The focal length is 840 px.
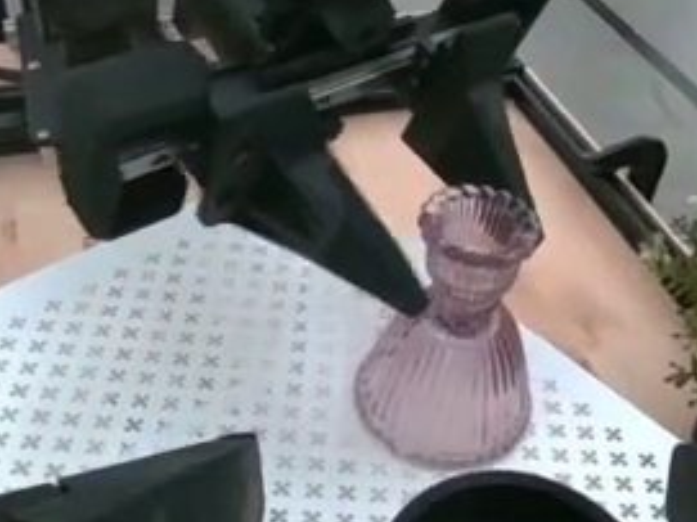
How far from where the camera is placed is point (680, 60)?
2970 mm

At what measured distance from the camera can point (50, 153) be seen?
673 mm

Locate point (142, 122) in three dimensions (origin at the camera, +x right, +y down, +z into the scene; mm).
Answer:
(-59, -40, 251)

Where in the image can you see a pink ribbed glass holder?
(448,335)

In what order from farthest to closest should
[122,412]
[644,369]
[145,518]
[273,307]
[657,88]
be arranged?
[657,88] > [644,369] > [273,307] > [122,412] > [145,518]

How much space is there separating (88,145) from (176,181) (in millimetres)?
42

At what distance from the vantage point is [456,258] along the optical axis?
244mm

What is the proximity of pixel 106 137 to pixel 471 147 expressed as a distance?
4.58 inches

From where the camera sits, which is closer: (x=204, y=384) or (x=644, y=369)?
(x=204, y=384)

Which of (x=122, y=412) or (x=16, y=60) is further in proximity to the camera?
(x=16, y=60)

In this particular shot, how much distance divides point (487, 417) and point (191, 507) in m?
0.212

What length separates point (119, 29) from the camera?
2.086 feet

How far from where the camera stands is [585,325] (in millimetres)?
578

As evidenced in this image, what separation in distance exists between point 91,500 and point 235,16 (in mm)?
214

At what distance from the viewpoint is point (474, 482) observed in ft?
0.312

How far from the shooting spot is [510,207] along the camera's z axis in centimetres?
25.0

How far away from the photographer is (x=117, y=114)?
0.250 metres

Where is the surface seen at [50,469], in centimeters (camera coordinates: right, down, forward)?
(-10.3, 7.3, 29.0)
